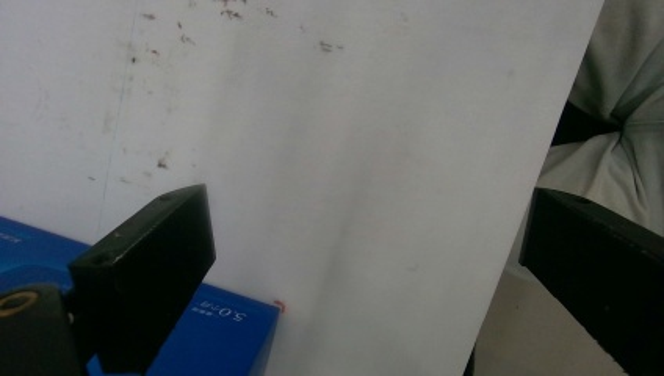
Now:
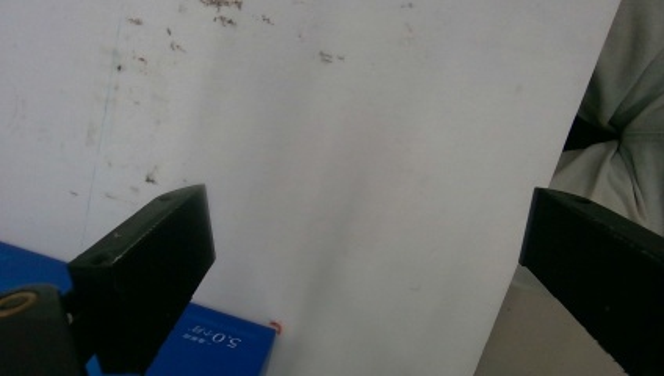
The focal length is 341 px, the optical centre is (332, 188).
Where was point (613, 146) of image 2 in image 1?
[614, 137]
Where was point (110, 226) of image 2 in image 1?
[124, 209]
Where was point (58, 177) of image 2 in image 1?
[77, 163]
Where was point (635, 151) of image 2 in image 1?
[636, 141]
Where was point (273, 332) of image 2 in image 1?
[277, 310]
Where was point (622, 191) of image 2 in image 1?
[623, 181]
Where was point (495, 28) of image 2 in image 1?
[487, 17]
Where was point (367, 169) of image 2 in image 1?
[365, 154]
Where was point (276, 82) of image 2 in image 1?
[279, 71]
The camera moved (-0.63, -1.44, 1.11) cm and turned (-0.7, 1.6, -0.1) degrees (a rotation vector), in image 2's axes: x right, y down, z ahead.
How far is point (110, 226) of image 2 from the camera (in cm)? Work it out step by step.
Same point in image 1: (124, 209)
Lens distortion: small
Corrected for the turn = (124, 209) rotated by (0.7, -1.6, 0.1) degrees = (111, 205)
Shift in y = 205 - 226 = -21 px
Pixels from centre = 205 - 188 = 17 px
Depth = (focal length * move down - pixels from centre * move ahead) / shift = (341 * (-1.44) - 17 * 1.11) / (-21) = (-491.04 - 18.87) / (-21) = -509.91 / (-21) = 24.3 cm
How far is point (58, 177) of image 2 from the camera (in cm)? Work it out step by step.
Same point in image 1: (77, 163)
Lens distortion: small
Corrected for the turn = (77, 163) rotated by (0.7, -1.6, 0.1) degrees = (62, 158)
Shift in y = 158 - 177 = -19 px
Pixels from centre = 158 - 188 = -30 px
Depth = (focal length * move down - pixels from centre * move ahead) / shift = (341 * (-1.44) - (-30) * 1.11) / (-19) = (-491.04 - (-33.3)) / (-19) = -457.74 / (-19) = 24.1 cm
